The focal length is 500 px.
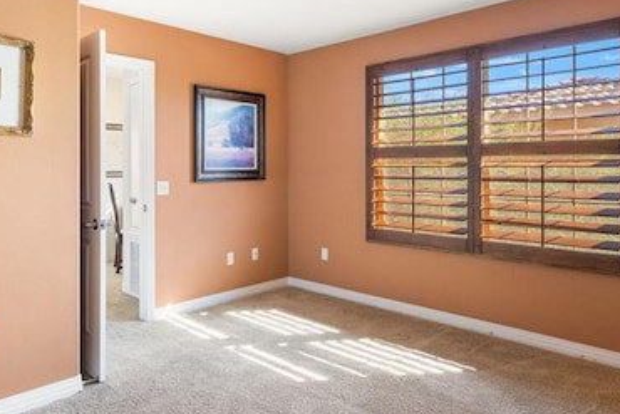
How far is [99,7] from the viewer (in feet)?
11.6

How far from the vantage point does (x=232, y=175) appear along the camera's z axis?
465 centimetres

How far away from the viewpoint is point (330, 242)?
499 centimetres

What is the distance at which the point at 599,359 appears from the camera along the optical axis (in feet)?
11.7

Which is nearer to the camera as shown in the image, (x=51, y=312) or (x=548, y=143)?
(x=51, y=312)

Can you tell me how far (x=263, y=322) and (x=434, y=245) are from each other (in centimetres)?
153

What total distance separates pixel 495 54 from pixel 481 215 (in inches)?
47.1

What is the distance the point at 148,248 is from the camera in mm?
4069

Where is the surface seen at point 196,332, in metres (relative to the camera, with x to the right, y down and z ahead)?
(-0.89, 0.96, 3.82)

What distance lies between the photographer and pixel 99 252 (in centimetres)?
290

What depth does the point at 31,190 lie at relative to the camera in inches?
97.9

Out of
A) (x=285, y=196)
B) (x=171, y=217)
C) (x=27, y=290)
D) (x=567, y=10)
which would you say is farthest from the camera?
(x=285, y=196)

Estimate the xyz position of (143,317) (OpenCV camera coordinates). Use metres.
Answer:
(-1.41, 0.92, 4.08)

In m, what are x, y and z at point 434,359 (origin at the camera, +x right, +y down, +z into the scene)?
(0.80, 1.00, 3.49)

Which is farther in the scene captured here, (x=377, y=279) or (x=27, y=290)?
(x=377, y=279)

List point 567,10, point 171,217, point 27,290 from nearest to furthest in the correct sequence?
point 27,290, point 567,10, point 171,217

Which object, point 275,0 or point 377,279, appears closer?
point 275,0

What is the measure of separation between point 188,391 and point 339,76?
3.18m

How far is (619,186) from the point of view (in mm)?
3388

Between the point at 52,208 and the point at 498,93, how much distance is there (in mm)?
3162

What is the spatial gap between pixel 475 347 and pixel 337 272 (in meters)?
1.55

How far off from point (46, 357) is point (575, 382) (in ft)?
9.97

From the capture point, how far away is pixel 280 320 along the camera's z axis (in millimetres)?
4191
